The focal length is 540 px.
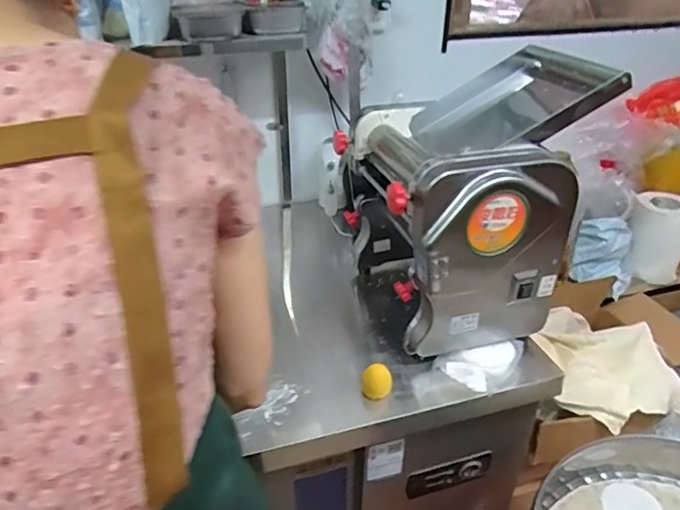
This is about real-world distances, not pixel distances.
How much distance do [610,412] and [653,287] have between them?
454mm

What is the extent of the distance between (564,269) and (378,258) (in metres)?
0.489

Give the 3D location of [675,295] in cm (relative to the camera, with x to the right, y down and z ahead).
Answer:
(97.4, 11.8, 156.4)

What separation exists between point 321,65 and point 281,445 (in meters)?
0.778

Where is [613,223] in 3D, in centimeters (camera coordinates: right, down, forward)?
(67.1, -7.8, 132.2)

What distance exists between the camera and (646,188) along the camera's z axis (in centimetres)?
136.5

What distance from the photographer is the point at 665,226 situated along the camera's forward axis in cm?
134.7

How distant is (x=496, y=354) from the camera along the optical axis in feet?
3.011

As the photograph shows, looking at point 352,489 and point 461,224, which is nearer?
point 461,224

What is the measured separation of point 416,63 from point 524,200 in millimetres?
668

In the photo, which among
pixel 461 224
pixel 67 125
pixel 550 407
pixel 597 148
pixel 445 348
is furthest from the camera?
pixel 597 148

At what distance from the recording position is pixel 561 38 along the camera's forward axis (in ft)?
4.732

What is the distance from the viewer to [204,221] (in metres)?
0.429

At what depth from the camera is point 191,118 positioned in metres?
0.426

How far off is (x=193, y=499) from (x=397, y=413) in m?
0.458

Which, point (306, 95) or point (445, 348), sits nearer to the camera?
point (445, 348)

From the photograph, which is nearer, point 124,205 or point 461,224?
point 124,205

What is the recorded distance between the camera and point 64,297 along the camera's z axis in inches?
14.03

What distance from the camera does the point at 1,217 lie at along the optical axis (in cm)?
35.1

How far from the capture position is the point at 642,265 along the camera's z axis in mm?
1393

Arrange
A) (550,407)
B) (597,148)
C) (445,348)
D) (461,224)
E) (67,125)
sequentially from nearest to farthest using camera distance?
(67,125), (461,224), (445,348), (550,407), (597,148)

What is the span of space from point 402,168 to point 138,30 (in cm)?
54.5

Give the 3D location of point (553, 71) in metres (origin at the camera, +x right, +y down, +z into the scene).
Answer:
(0.401, -0.345, 1.010)
